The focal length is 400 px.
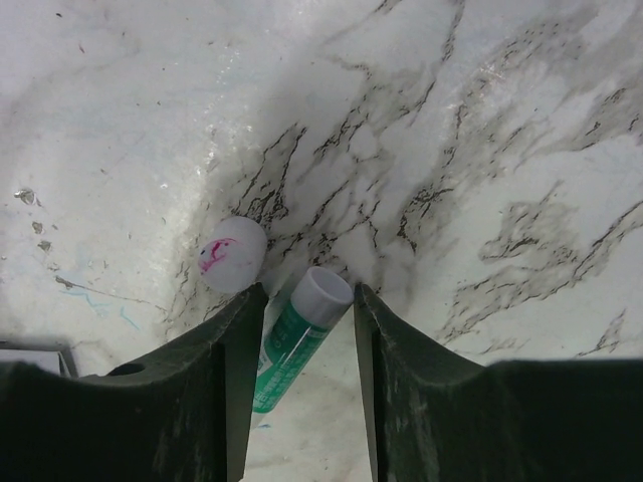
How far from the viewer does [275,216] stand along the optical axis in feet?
0.461

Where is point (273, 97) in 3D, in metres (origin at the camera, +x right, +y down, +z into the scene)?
(-0.016, -0.046, 0.125)

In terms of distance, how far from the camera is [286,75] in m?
0.122

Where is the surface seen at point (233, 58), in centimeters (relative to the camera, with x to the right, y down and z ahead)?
(-2.8, -5.7, 12.1)

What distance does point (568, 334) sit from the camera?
158mm

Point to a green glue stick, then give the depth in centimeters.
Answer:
(301,326), 13.9 centimeters

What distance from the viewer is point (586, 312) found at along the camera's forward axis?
0.504 feet

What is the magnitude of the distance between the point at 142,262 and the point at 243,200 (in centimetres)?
4.8

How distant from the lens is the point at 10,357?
0.542ft

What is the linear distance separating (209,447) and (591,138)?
14.3cm

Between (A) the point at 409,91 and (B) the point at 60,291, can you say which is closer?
(A) the point at 409,91

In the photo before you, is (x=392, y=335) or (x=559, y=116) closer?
(x=392, y=335)

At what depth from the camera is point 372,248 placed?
145mm

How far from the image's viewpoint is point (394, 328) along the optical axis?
0.325 feet

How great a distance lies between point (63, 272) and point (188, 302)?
0.049m

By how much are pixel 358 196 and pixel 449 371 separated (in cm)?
7.8

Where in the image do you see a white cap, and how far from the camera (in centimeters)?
[233,253], 12.6 centimeters

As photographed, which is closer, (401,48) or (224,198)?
(401,48)

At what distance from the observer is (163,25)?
0.117 metres
